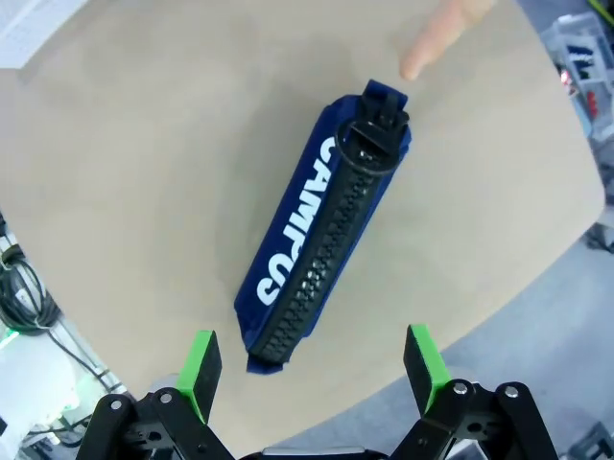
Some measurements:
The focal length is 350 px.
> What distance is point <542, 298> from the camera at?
135.6 centimeters
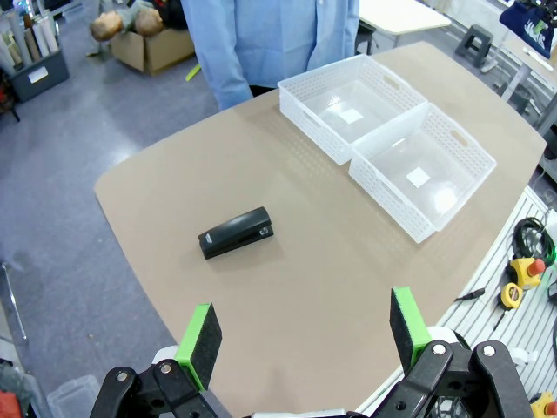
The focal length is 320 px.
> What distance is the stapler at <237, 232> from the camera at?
47.5 centimeters
